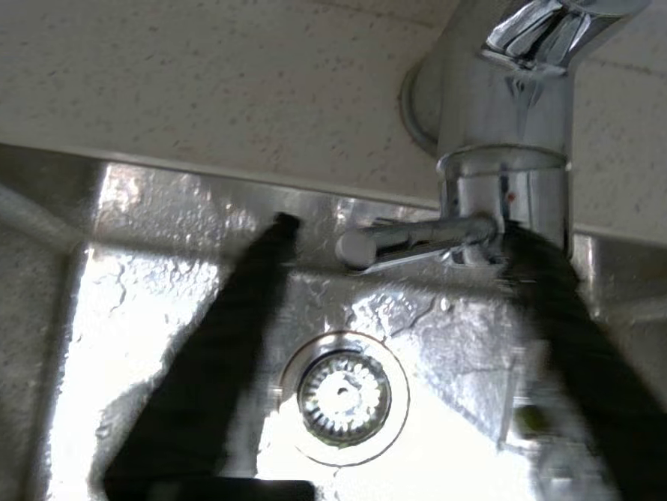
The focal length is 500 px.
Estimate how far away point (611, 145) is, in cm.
24.2
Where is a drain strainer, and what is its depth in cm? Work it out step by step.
Location: (342, 409)
Edges: (343, 331), (343, 465)
Size in pixels = 465 - 331 = 134 px
Real size ≈ 11.1 cm
Depth = focal length * real size / size in pixels = 500 * 11.1 / 134 = 41.4 cm
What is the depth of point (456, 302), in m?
0.432
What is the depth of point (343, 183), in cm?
22.2
